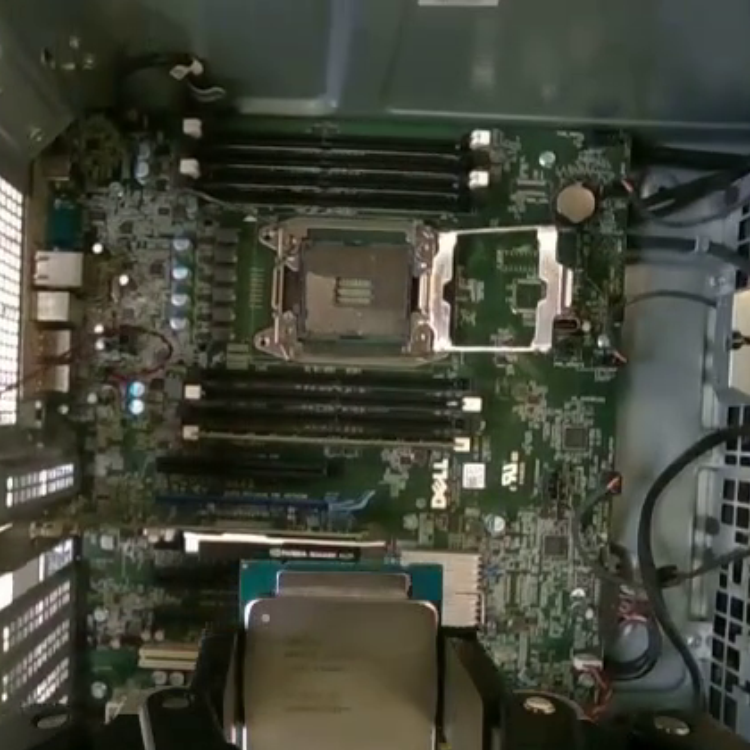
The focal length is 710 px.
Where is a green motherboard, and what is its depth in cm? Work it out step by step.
Position in the image: (349, 356)
Edge pixels: (72, 413), (615, 413)
Span in pixels = 615 - 72 = 543 px
Physical span ≈ 29.0 cm
Distance = focal length * physical span / span in pixels = 710 * 29.0 / 543 = 37.9 cm
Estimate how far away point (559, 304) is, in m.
0.341
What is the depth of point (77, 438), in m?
0.378
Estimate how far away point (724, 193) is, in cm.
38.9
